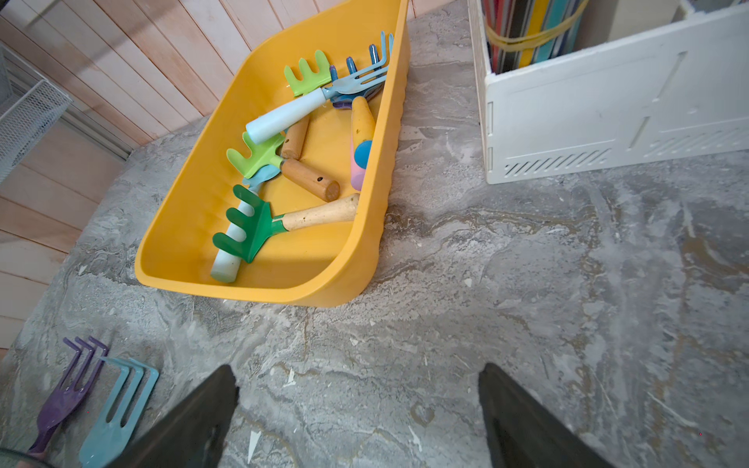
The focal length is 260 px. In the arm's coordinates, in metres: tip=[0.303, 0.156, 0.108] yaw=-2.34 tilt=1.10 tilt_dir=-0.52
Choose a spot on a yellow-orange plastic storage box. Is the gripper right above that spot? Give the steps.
Yellow-orange plastic storage box: at (313, 265)
Where the gripper would land: (425, 395)
Gap right in the picture ~ -0.092 m
Gap up in the picture ~ 0.101 m
Picture right, in the arm's axes = (cos(yaw), sin(yaw)) = (cos(-2.34), sin(-2.34)) = (-0.696, -0.718)
Picture up, in the arm's axes = (-sin(yaw), cos(yaw)) = (0.718, -0.696)
Move = gap right * picture right + gap up * picture up = -0.092 * (-0.696, -0.718) + 0.101 * (0.718, -0.696) = (0.137, -0.004) m
Goal = tip + move = (0.303, 0.156) + (0.137, -0.004) = (0.440, 0.152) m
Length of the move = sqrt(0.137**2 + (-0.004)**2) = 0.137 m
Lined up (within 0.02 m)? 0.137 >= 0.02, so no
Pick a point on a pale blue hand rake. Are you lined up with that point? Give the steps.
Pale blue hand rake: at (105, 442)
Where the gripper would land: (425, 395)
Gap right in the picture ~ -0.312 m
Gap up in the picture ~ -0.035 m
Picture right, in the arm's axes = (cos(yaw), sin(yaw)) = (cos(-2.34), sin(-2.34)) = (-0.696, -0.718)
Picture up, in the arm's axes = (-sin(yaw), cos(yaw)) = (0.718, -0.696)
Move = gap right * picture right + gap up * picture up = -0.312 * (-0.696, -0.718) + (-0.035) * (0.718, -0.696) = (0.192, 0.248) m
Goal = tip + move = (0.303, 0.156) + (0.192, 0.248) = (0.495, 0.404) m
Length of the move = sqrt(0.192**2 + 0.248**2) = 0.314 m
Lined up (within 0.02 m)? 0.314 >= 0.02, so no
